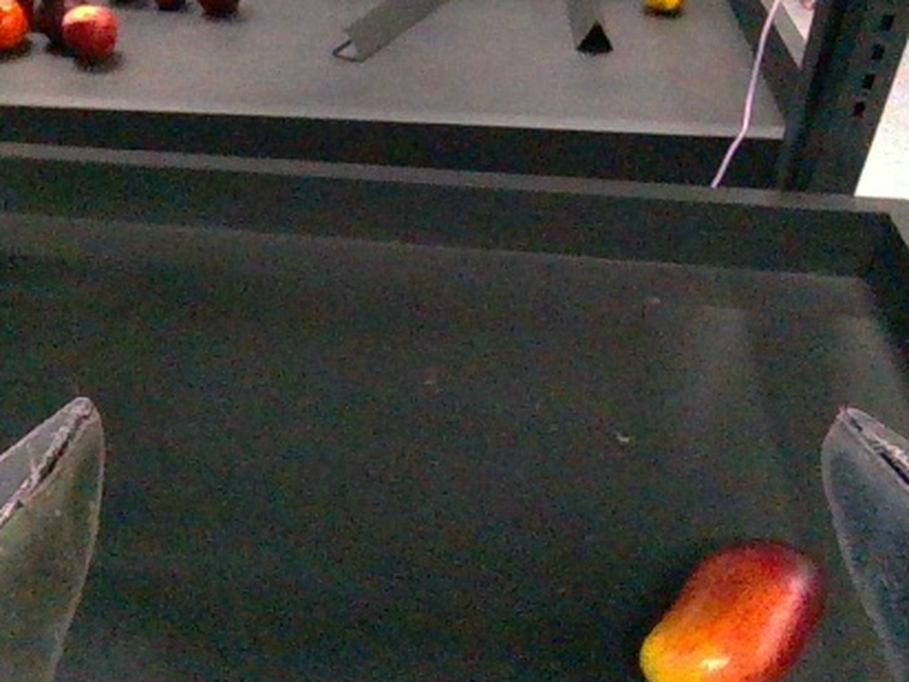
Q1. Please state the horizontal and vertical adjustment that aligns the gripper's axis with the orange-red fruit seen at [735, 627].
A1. 17 cm to the right, 32 cm down

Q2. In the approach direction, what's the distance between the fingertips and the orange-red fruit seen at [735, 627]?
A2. ~21 cm

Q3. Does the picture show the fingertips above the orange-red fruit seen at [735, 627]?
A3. yes

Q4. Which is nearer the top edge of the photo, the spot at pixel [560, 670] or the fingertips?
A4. the fingertips

